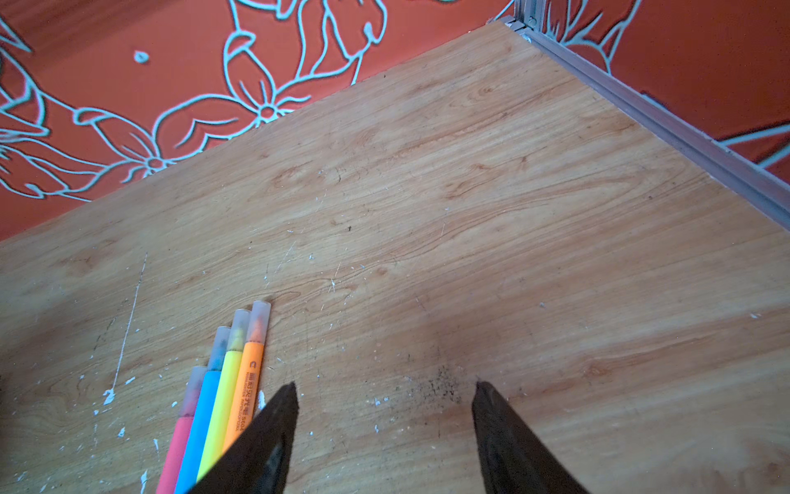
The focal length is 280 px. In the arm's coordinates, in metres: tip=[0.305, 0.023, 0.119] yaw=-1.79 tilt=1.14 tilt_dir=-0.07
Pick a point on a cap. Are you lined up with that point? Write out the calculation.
Cap: pixel (261, 307)
Going straight down, the gripper lands at: (435, 426)
Error right in the picture ≈ -0.144 m
Error up in the picture ≈ 0.090 m
Picture right, in the arm's axes = (cos(yaw), sin(yaw)) = (cos(-1.79), sin(-1.79)) = (-0.217, -0.976)
Picture up, in the arm's axes = (-sin(yaw), cos(yaw)) = (0.976, -0.217)
Move = error right * picture right + error up * picture up = -0.144 * (-0.217, -0.976) + 0.090 * (0.976, -0.217) = (0.119, 0.121) m
New position = tip + move = (0.305, 0.023) + (0.119, 0.121) = (0.424, 0.144) m
Distance to move = sqrt(0.119^2 + 0.121^2) = 0.170 m
Lined up (within 0.02 m)? 0.170 >= 0.02, so no
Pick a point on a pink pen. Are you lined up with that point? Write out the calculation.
Pink pen: pixel (171, 472)
Going straight down, the gripper lands at: (435, 426)
Error right in the picture ≈ -0.187 m
Error up in the picture ≈ -0.019 m
Picture right, in the arm's axes = (cos(yaw), sin(yaw)) = (cos(-1.79), sin(-1.79)) = (-0.217, -0.976)
Picture up, in the arm's axes = (-sin(yaw), cos(yaw)) = (0.976, -0.217)
Move = error right * picture right + error up * picture up = -0.187 * (-0.217, -0.976) + (-0.019) * (0.976, -0.217) = (0.022, 0.187) m
New position = tip + move = (0.305, 0.023) + (0.022, 0.187) = (0.327, 0.210) m
Distance to move = sqrt(0.022^2 + 0.187^2) = 0.188 m
Lined up (within 0.02 m)? 0.188 >= 0.02, so no
